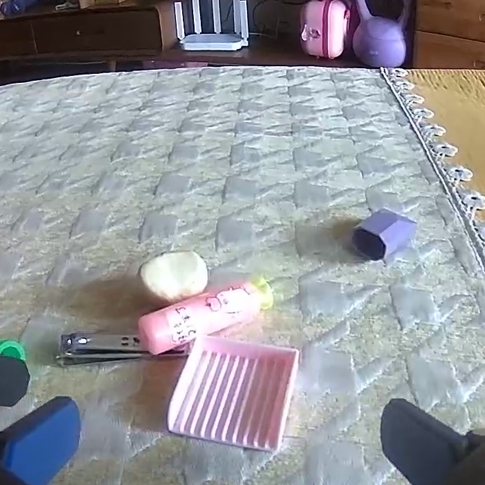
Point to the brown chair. Not found
